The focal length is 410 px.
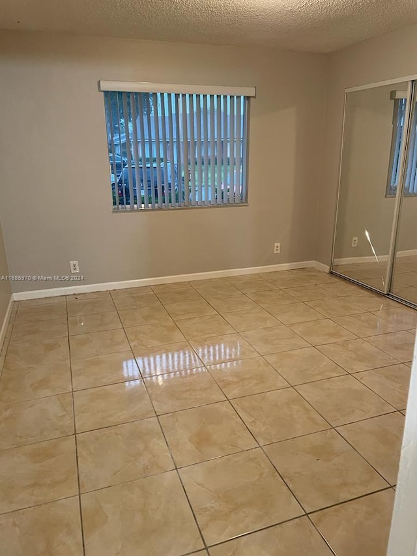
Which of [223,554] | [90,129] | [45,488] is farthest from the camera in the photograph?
[90,129]

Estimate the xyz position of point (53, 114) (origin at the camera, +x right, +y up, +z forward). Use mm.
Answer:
(-1341, 1411, 3564)

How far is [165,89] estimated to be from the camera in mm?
3771

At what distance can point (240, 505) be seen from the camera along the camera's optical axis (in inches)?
63.6

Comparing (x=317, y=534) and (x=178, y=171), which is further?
(x=178, y=171)

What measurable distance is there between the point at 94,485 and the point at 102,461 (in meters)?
0.14

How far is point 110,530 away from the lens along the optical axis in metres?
1.51

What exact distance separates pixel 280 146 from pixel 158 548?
385 centimetres

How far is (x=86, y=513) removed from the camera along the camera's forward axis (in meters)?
1.58

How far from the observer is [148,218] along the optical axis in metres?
4.08

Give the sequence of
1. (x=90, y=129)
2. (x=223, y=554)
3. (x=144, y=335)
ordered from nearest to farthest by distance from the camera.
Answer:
(x=223, y=554), (x=144, y=335), (x=90, y=129)

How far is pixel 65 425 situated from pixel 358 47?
4003 millimetres

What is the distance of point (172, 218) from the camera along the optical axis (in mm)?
4164

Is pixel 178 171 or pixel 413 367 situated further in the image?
pixel 178 171

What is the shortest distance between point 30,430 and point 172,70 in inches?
127

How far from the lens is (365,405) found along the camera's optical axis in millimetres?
2221

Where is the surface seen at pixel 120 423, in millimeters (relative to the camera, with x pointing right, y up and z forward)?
(-446, -740, 2104)

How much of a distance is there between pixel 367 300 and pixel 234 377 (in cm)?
190

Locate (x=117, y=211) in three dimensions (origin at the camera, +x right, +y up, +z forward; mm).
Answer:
(-872, 638, 3965)

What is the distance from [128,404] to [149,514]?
0.75 m

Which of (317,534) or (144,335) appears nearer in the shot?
(317,534)

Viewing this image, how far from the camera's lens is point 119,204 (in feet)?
13.0

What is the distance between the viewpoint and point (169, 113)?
3.89 metres
